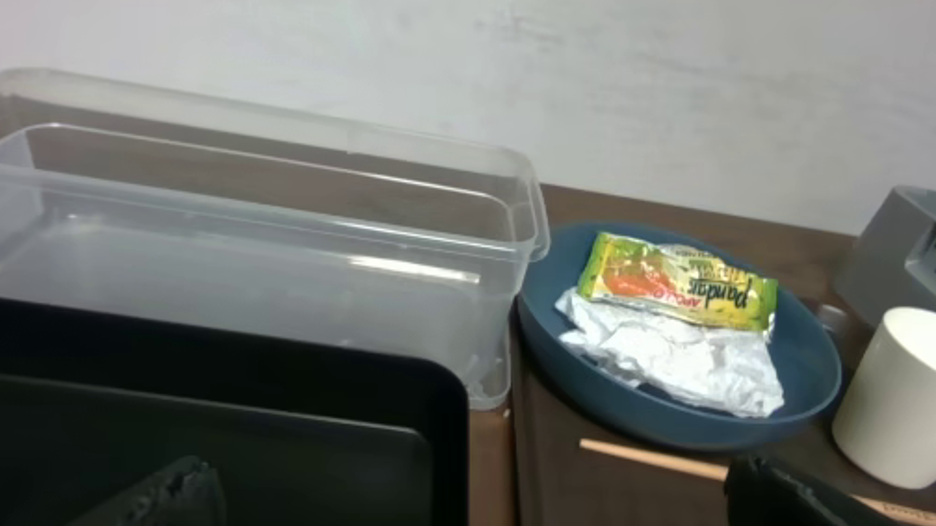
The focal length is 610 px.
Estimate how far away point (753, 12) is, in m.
0.552
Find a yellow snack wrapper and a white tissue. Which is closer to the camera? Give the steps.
Yellow snack wrapper: at (665, 279), depth ≈ 44.0 cm
White tissue: at (708, 363), depth ≈ 37.2 cm
Depths: 37.2 < 44.0
Closer: white tissue
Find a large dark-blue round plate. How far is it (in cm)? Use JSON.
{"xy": [671, 422], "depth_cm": 30.6}
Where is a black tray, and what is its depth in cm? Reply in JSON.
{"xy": [43, 402], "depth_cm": 28.9}
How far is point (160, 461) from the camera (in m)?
0.274
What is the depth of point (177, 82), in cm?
58.3
